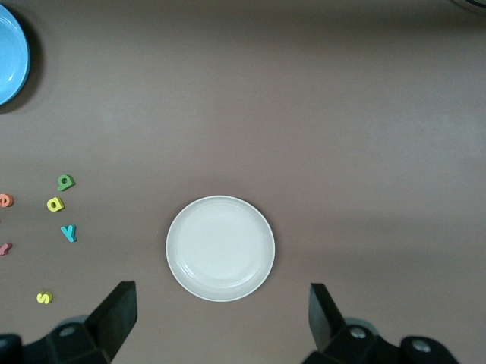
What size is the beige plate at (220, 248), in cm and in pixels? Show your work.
Real size ≈ 20.0 cm
Edges: (166, 238), (274, 259)
Size in the image = √((274 - 166)² + (259 - 238)²) = 110 px
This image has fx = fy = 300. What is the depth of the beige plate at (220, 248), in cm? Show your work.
Distance = focal length × real size / size in the image = 300 × 20.0 / 110 = 54.5 cm
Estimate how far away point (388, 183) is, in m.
0.533
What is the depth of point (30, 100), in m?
0.544
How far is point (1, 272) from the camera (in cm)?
57.6
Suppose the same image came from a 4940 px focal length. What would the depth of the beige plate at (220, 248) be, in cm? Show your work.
Distance = focal length × real size / size in the image = 4940 × 20.0 / 110 = 898.2 cm
